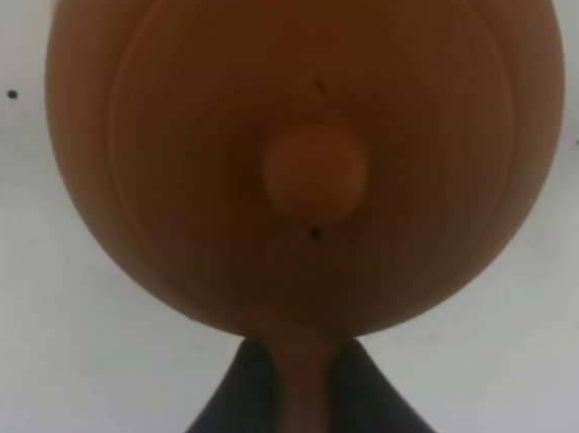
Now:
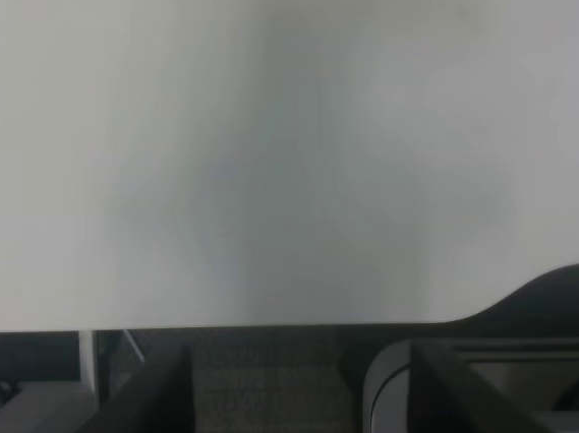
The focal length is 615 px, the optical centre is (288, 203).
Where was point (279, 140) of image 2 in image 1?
out of view
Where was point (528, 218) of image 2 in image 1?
out of view
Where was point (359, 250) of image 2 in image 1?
out of view
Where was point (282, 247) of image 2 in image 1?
out of view
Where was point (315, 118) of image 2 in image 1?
out of view
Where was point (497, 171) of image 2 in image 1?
out of view
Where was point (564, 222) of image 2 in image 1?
out of view
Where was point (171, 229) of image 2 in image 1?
out of view
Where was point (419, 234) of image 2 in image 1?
out of view
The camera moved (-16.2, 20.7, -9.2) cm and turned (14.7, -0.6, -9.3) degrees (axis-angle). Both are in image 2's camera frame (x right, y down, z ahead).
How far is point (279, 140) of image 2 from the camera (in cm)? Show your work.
Same point in image 1: out of view, so can't triangulate
Estimated depth ≈ 28.1 cm
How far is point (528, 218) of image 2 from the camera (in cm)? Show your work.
Same point in image 1: out of view, so can't triangulate
Estimated depth ≈ 27.6 cm
